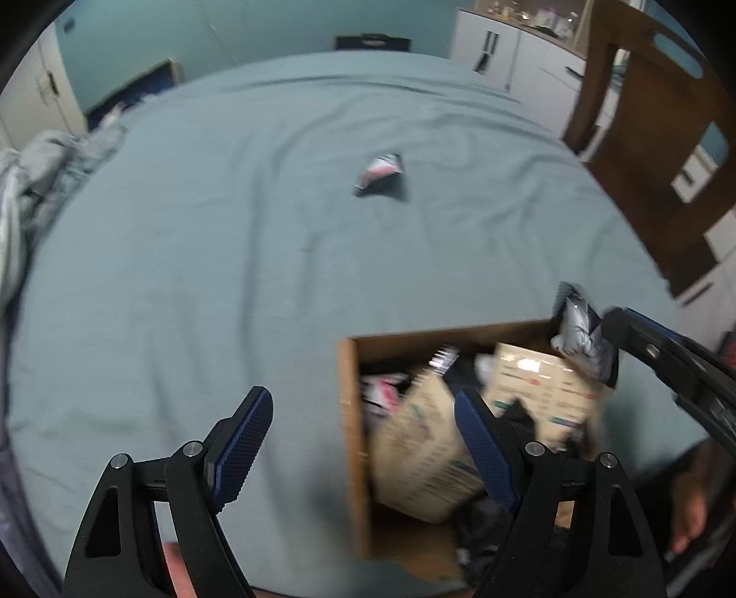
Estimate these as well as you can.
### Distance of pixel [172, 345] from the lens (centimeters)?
21.5 centimeters

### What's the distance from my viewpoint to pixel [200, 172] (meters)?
0.314 meters

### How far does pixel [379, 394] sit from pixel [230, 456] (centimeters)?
12.4 centimeters

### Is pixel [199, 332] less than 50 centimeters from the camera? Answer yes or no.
Yes

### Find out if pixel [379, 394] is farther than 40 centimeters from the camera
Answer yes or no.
No

